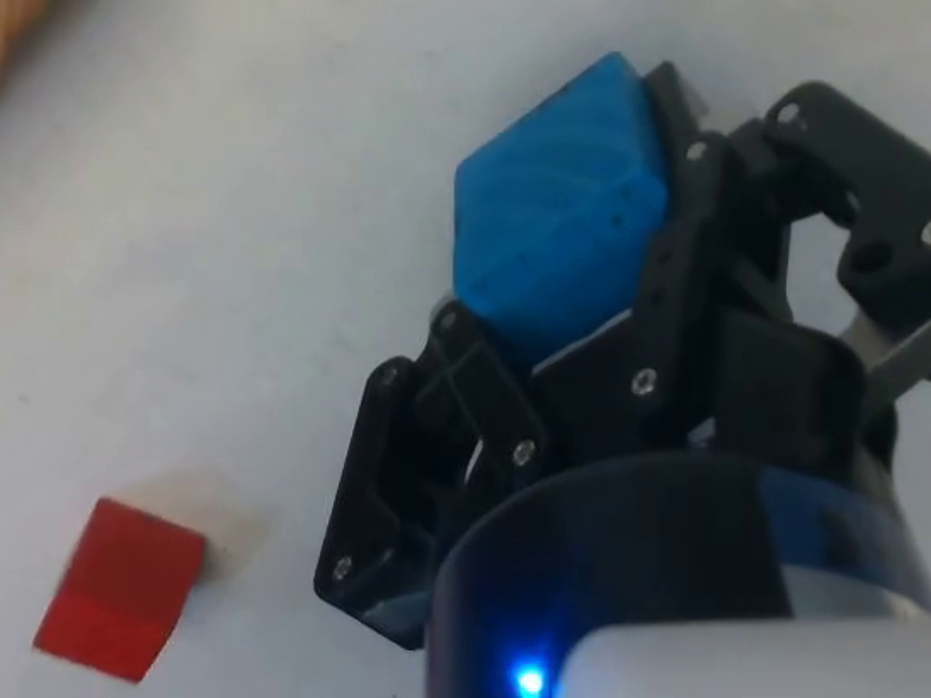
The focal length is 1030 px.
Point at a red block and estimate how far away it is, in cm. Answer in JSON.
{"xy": [133, 569], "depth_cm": 42.9}
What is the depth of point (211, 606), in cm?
49.2
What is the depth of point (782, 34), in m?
0.298
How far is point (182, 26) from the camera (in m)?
0.308
